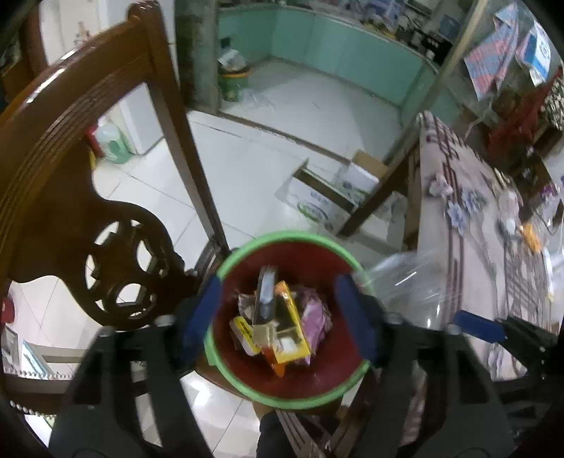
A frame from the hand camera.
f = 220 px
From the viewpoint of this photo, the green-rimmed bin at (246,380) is 0.226 meters away.
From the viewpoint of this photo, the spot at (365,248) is 1.067 meters away.
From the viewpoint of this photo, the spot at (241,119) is 1.416 meters away.
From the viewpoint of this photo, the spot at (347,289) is 0.101 meters away.
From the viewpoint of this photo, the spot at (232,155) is 1.250 meters away.
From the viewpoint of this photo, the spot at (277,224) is 1.073 meters away.
